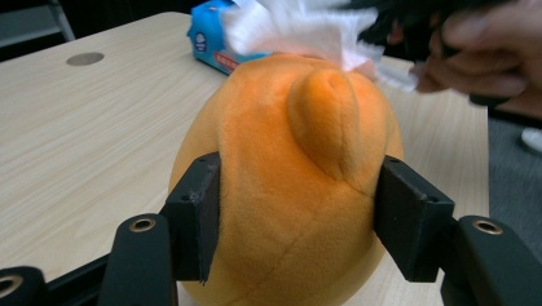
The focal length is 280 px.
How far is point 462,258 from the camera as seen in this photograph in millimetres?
61

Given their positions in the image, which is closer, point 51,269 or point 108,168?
point 51,269

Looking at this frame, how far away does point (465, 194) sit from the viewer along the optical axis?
8.84 inches

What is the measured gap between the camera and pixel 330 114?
79 mm

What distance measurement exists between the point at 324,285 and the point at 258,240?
0.025 metres

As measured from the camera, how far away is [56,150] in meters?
0.253

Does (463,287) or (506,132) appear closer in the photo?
(463,287)

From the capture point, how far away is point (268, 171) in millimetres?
84

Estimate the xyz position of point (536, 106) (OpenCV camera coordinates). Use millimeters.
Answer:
(166, -29, 176)

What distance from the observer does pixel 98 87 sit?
34.1cm

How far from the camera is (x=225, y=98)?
3.83 inches

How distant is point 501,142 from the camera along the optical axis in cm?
125.6

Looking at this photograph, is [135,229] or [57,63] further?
[57,63]

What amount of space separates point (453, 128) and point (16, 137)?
0.438 m

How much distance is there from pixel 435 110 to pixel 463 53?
0.579ft

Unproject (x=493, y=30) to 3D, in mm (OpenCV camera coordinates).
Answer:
(106, -59, 133)

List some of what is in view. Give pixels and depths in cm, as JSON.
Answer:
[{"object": "toy", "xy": [294, 178], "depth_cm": 8.3}]

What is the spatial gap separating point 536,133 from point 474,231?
163.7 cm
